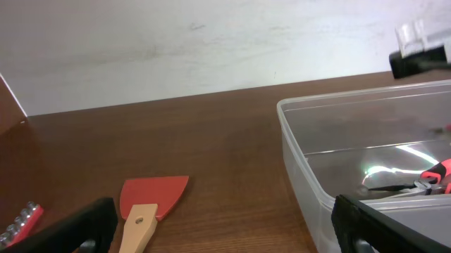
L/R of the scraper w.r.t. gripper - Left.
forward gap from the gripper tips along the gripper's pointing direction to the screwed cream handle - 4.7 inches.
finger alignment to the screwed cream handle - Left: 4.0 inches; down: 6.0 inches.
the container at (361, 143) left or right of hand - Right.
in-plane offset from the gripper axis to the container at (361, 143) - Right: 8.4 inches; down: 4.2 inches.
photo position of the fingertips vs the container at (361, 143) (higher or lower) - Lower.
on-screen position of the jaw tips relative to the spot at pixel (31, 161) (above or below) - Below.
